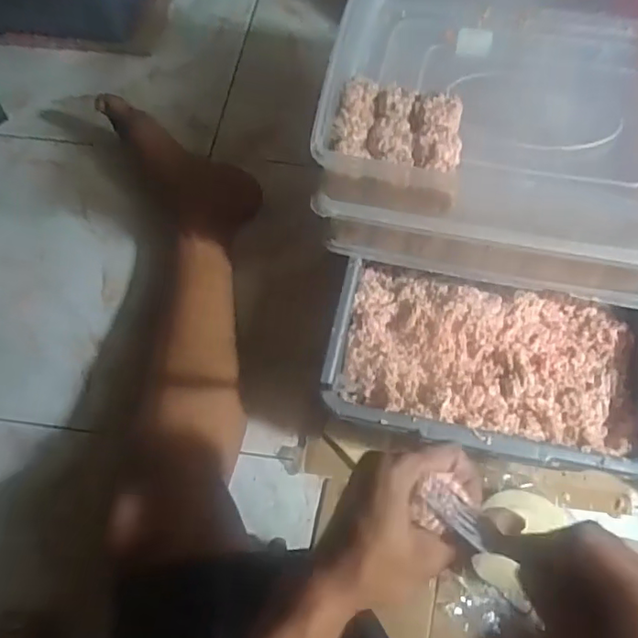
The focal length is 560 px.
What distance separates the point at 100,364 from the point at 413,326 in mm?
384

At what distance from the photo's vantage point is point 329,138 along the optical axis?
487mm

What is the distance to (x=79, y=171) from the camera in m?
0.787

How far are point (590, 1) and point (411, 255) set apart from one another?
31.3cm

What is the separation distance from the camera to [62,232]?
75.8cm

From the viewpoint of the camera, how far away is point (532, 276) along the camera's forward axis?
519 mm

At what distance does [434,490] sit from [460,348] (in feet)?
0.714

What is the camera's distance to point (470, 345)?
0.518 meters

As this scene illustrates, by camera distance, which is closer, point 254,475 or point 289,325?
point 254,475

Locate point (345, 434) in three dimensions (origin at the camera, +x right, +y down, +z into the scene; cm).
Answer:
(3.1, 12.8, 59.4)

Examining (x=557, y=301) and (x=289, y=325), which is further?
(x=289, y=325)

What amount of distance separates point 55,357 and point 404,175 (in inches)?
18.53

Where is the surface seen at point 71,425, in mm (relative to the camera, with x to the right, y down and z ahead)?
(-282, 127, 661)

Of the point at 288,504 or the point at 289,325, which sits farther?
the point at 289,325

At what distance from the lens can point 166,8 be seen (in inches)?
37.09

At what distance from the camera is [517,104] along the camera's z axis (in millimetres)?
550

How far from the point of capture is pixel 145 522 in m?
0.448

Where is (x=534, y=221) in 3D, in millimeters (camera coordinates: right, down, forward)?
(197, -86, 497)

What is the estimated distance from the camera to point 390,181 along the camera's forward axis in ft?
1.539

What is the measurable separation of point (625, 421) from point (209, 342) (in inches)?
16.49

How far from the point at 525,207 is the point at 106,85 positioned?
730 mm
